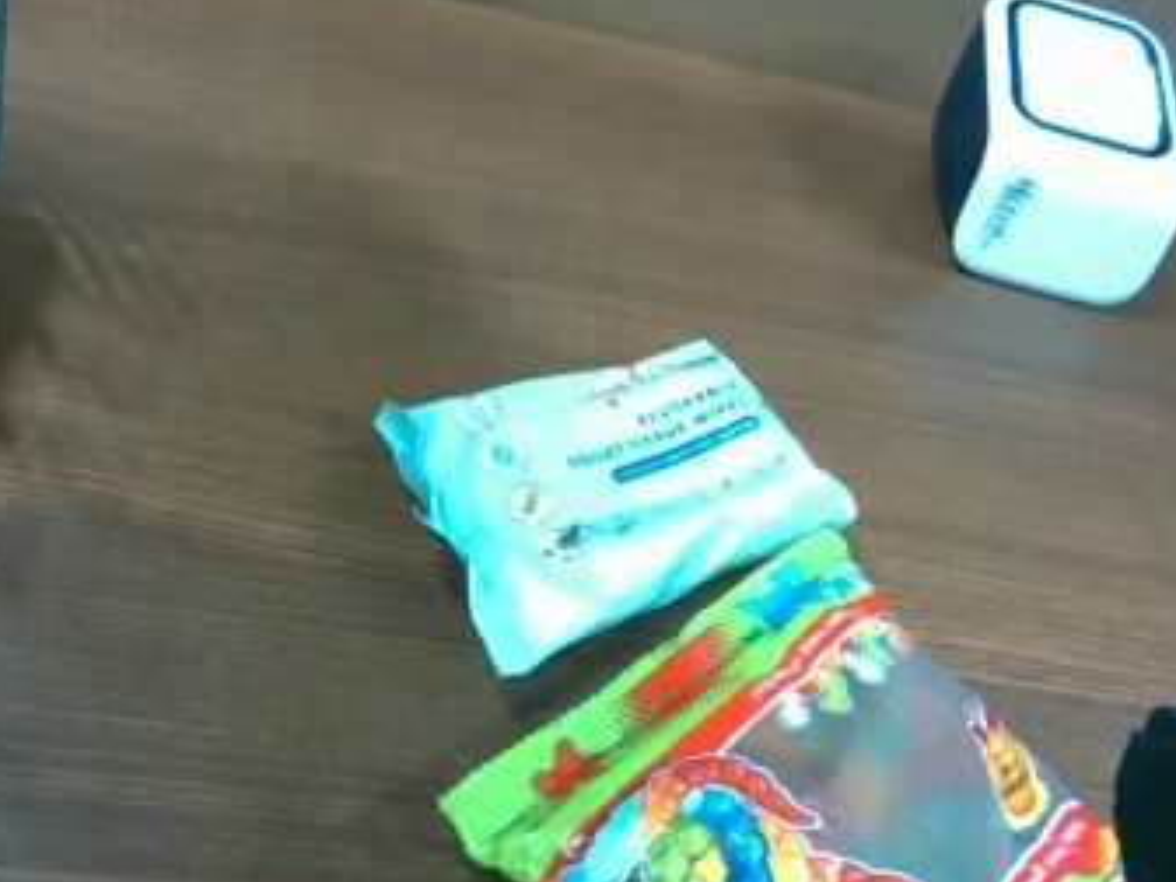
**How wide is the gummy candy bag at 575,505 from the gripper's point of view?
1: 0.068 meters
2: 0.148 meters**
1: 0.068 meters

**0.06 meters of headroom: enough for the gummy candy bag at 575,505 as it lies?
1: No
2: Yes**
2: Yes

